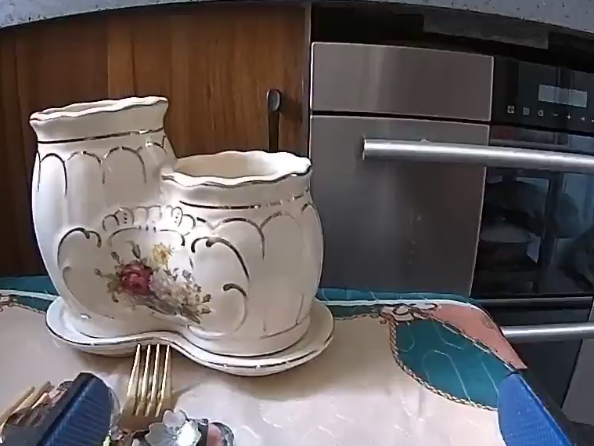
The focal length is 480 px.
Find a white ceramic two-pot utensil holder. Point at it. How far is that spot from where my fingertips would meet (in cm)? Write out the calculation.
Where the fingertips would meet: at (303, 377), depth: about 12.9 cm
White ceramic two-pot utensil holder: at (173, 241), depth: about 23.4 cm
Forward = object depth - fingertip depth = 23.4 - 12.9 = 10.5 cm
Right of the fingertips: about -6.4 cm
Down from the fingertips: about -3.8 cm
Total distance = sqrt(forward^2 + right^2 + down^2) = sqrt(10.5^2 + (-6.4)^2 + (-3.8)^2) = 12.9 cm
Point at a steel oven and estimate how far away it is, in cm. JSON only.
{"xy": [525, 202], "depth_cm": 51.9}
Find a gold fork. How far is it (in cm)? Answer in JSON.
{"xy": [142, 398], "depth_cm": 24.3}
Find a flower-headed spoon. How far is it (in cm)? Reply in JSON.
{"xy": [169, 437], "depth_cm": 21.2}
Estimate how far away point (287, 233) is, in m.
0.237
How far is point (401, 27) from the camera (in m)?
0.558
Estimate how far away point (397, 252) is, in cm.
54.0
